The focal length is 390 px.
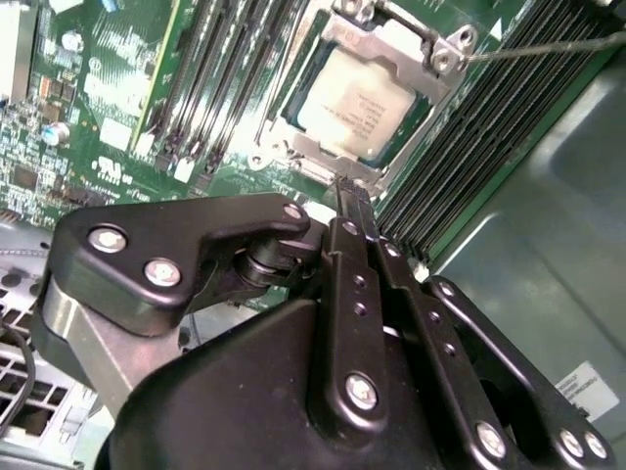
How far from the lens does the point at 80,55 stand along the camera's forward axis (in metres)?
0.168

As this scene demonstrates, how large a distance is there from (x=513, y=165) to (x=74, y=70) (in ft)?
0.700

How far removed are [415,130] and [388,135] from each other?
15mm

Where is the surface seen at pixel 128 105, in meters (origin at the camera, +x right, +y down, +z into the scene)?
(-0.085, -0.059, 0.179)

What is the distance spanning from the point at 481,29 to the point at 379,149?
6.5 centimetres

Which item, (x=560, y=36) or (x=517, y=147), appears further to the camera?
(x=517, y=147)

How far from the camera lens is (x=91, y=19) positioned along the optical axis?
16.0cm

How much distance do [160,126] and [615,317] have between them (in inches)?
7.66

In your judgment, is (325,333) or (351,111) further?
(351,111)

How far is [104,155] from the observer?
19.3 centimetres

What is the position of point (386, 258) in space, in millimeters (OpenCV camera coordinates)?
(23, 8, 121)

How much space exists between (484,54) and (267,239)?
0.133 m

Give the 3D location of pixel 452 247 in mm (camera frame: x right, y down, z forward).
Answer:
(80, 8, 220)

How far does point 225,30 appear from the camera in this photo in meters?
0.160

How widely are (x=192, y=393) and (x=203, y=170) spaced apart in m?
0.139

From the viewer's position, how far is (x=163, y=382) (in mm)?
58

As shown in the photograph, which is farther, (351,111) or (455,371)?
(351,111)

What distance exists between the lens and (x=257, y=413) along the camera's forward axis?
0.060m

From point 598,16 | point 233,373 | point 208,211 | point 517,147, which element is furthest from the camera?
point 517,147

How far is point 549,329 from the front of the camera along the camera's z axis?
0.148 meters

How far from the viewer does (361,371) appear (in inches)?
2.69

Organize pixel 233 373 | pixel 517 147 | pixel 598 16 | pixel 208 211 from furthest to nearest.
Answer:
pixel 517 147, pixel 598 16, pixel 208 211, pixel 233 373

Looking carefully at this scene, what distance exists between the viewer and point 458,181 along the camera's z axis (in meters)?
0.199
